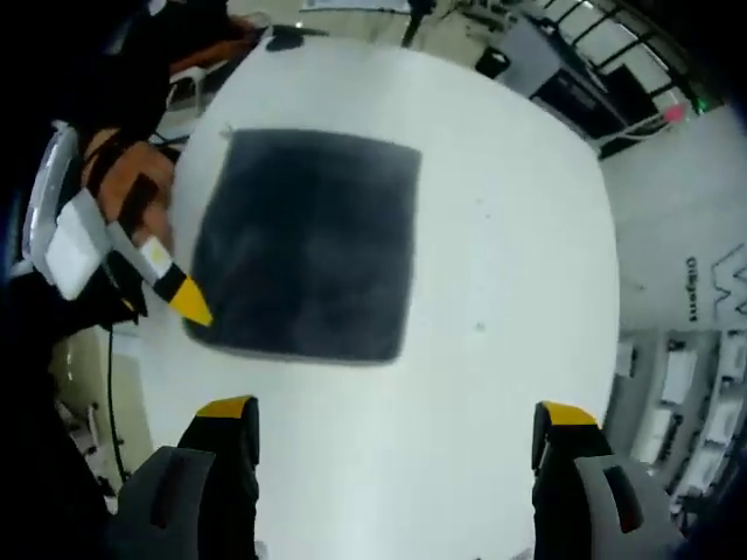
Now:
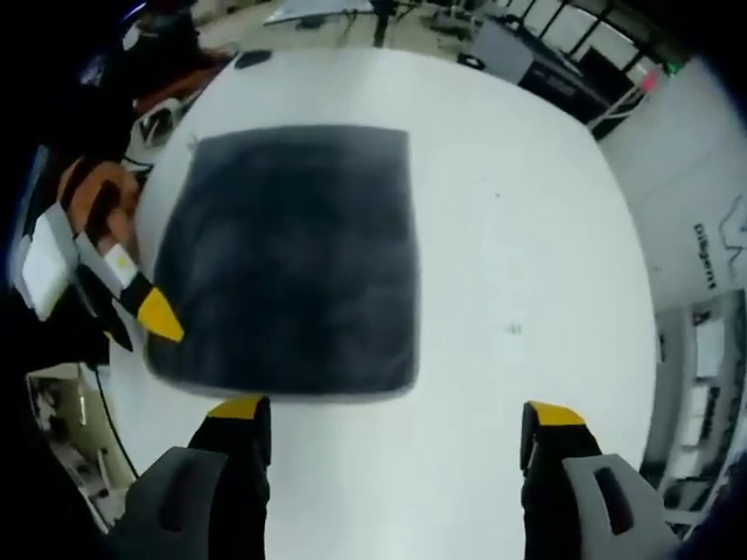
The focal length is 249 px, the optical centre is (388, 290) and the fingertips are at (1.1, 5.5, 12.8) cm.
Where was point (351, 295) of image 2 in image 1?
[356, 288]
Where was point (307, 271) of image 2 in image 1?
[323, 268]
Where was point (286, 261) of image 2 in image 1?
[307, 259]
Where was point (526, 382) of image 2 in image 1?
[488, 371]
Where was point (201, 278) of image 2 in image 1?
[232, 271]
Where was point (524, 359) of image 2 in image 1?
[488, 353]
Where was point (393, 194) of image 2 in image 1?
[402, 207]
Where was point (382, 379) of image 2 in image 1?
[370, 354]
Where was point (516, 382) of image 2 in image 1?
[479, 370]
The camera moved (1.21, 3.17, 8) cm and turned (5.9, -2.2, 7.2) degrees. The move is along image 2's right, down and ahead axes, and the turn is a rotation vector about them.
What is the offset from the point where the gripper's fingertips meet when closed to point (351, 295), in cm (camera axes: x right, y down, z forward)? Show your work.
Match in image 1: (356, 288)
Lens distortion: small
With the camera's turn undone = (356, 288) rotated by (-5.9, 2.2, -7.2) degrees = (367, 317)
Parallax in y = 317 - 295 = 22 px
Pixels from centre = 317 - 290 = 27 px
Depth = (focal length * move down - pixels from centre * move ahead) / parallax = (249 * 3.17 - 27 * 8) / 22 = (789.33 - 216) / 22 = 573.33 / 22 = 26.1 cm
Right of the camera = (x - centre x) * depth / focal length = (351 - 388) * 26.1 / 249 = -3.9 cm
Down from the camera = (y - centre y) * depth / focal length = (295 - 290) * 26.1 / 249 = 0.5 cm
From the fingertips = (right, down, depth) - fingertips = (-3.9, 0.5, 26.1) - (1.1, 5.5, 12.8) = (-5.0, -5.0, 13.3) cm
Would closing now pinch that exact spot? no
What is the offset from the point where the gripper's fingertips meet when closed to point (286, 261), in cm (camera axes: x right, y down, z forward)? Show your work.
Match in image 1: (307, 259)
Lens distortion: too large to triangulate
Depth ≈ 24.8 cm
Right of the camera ≈ -10.9 cm
Down from the camera ≈ -3.0 cm
From the fingertips = (right, down, depth) - fingertips = (-10.9, -3.0, 24.8) - (1.1, 5.5, 12.8) = (-12.0, -8.5, 12.0) cm
Would closing now pinch that exact spot? no
